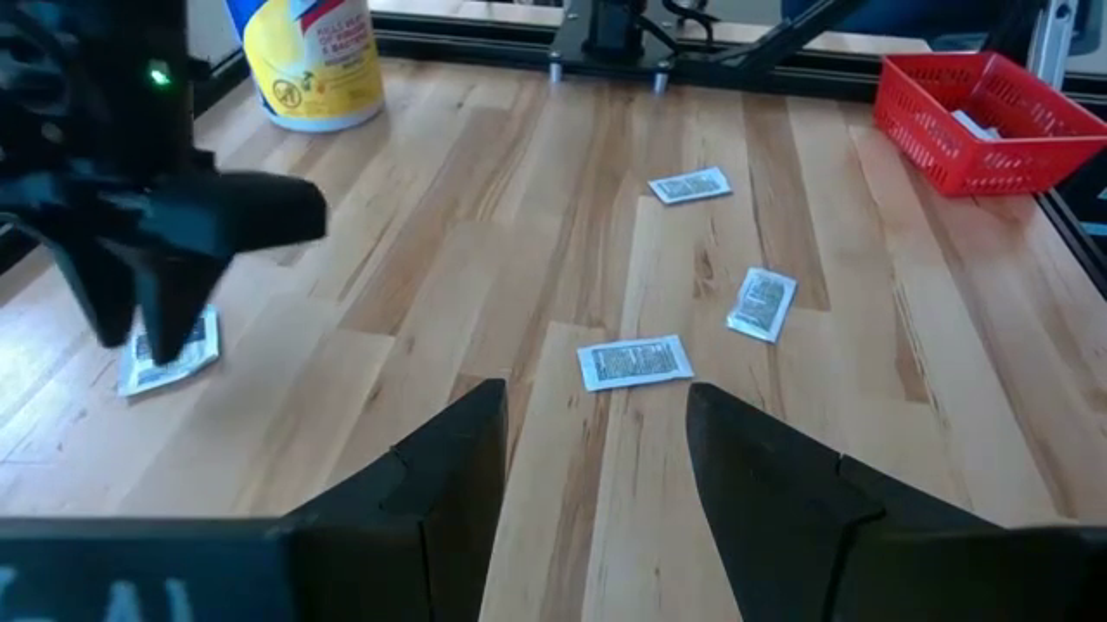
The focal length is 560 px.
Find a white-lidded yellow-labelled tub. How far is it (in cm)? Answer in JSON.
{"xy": [308, 44], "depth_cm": 43.9}
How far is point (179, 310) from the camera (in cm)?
26.7
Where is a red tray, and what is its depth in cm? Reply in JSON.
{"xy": [1009, 94], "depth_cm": 48.5}
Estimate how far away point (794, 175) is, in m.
0.464
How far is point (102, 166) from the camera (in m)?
0.227
